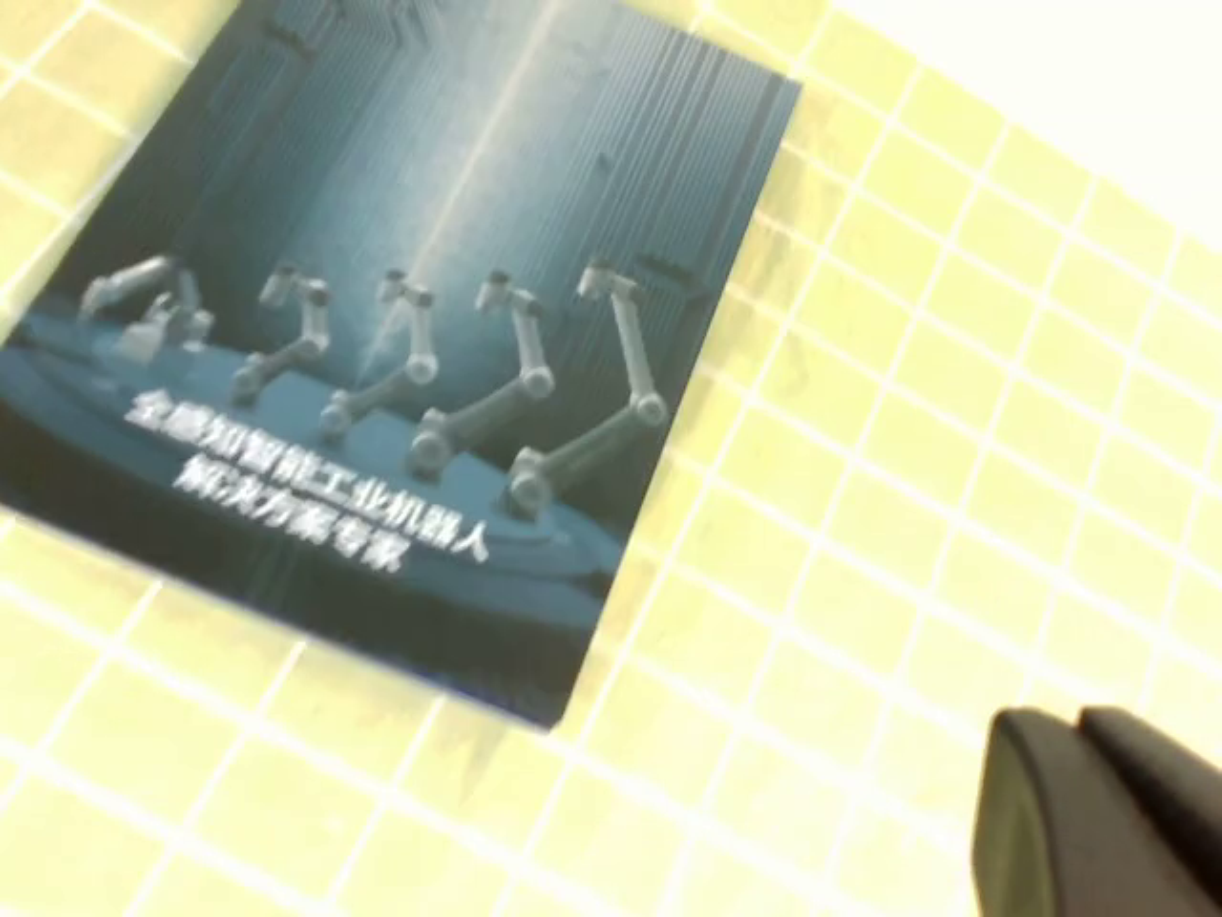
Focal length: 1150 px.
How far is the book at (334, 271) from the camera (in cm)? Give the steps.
True size ≈ 21.5 cm
Opposite edges: (113, 187), (679, 403)
Size in the image = √((679 - 113)² + (403 - 187)²) = 606 px
Depth = focal length · true size / size in the image = 1150 · 21.5 / 606 = 40.8 cm
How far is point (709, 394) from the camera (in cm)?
46.5
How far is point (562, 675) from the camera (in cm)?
38.0
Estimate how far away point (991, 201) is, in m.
0.544
